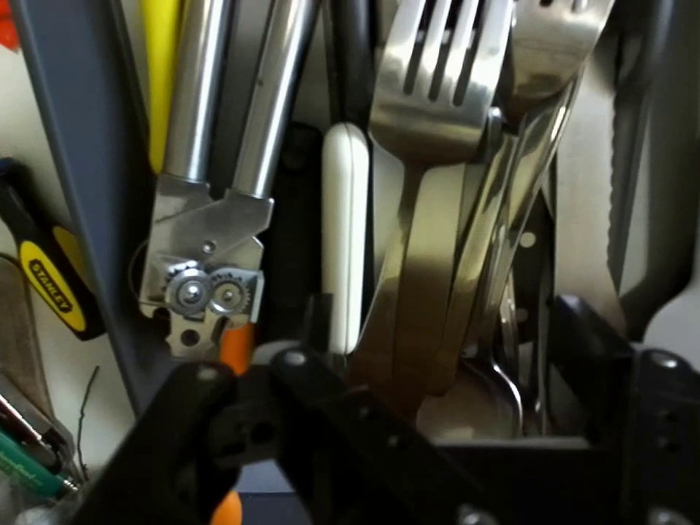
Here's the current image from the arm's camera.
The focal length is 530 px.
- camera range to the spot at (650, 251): 23.8 centimeters
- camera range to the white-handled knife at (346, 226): 23.2 centimeters
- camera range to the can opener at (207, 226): 22.7 centimeters
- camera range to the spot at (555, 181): 22.2 centimeters
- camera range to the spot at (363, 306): 26.0 centimeters
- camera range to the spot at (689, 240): 23.1 centimeters
